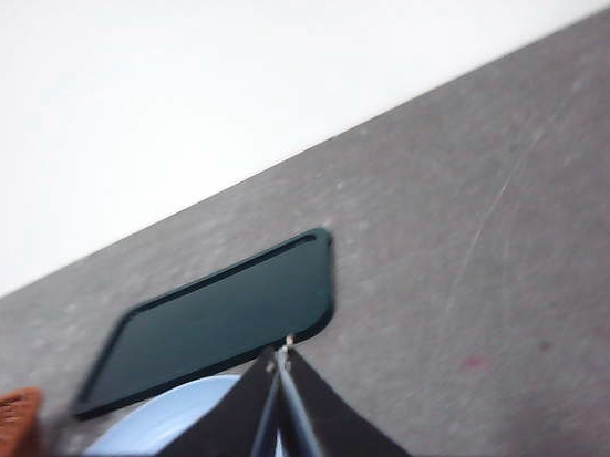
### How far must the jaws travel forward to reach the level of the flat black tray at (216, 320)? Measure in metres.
0.311 meters

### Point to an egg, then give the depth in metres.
not in the image

